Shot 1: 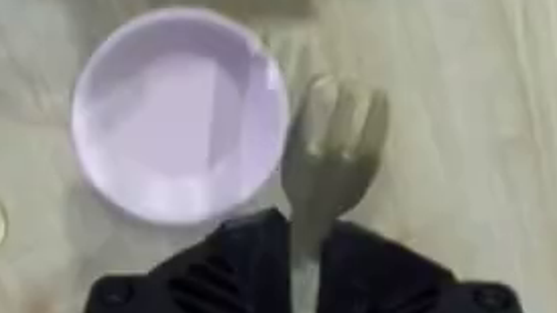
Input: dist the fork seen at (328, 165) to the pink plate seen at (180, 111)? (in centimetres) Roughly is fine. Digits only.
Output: 9
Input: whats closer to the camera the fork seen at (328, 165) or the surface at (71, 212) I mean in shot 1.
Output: fork seen at (328, 165)
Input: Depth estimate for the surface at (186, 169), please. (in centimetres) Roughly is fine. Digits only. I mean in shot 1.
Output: 28
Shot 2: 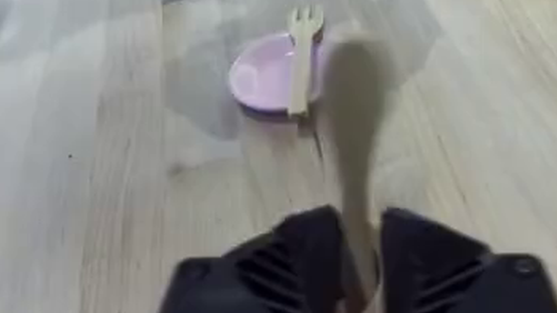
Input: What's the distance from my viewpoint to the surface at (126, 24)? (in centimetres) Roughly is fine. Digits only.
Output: 49
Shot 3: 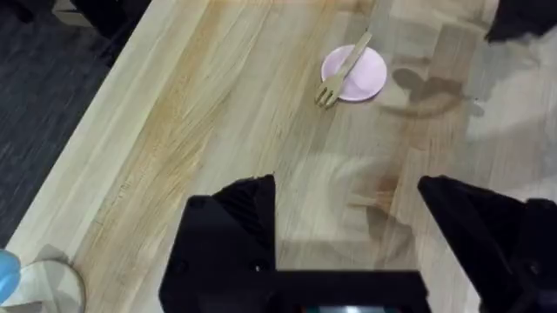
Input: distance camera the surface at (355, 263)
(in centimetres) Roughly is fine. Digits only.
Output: 33
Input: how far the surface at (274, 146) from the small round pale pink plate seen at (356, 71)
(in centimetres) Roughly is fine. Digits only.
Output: 14
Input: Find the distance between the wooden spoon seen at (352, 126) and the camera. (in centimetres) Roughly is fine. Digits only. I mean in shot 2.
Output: 34
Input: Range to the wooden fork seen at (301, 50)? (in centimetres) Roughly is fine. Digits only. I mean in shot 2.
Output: 38
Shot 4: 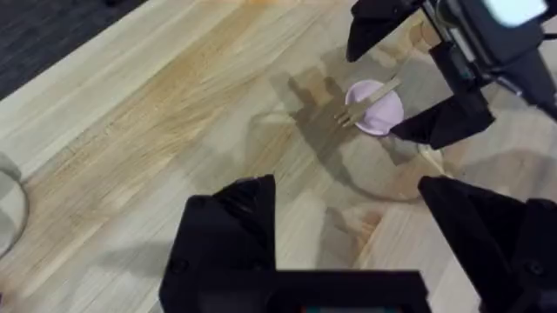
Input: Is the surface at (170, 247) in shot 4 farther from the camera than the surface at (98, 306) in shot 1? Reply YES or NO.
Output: YES
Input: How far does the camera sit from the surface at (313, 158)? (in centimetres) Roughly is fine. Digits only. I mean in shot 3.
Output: 38
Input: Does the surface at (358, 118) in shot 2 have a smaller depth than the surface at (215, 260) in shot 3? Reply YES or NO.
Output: NO
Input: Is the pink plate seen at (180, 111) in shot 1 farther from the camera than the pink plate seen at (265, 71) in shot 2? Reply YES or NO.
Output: NO
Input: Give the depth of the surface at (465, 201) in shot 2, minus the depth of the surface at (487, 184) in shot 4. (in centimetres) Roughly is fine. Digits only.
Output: -13
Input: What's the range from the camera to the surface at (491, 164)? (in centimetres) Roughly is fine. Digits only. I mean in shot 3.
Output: 35
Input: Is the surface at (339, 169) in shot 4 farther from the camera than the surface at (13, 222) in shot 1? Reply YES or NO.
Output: YES
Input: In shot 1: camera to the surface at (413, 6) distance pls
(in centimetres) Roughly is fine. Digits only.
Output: 30
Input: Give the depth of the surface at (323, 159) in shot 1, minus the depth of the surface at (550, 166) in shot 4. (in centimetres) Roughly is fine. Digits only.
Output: -23
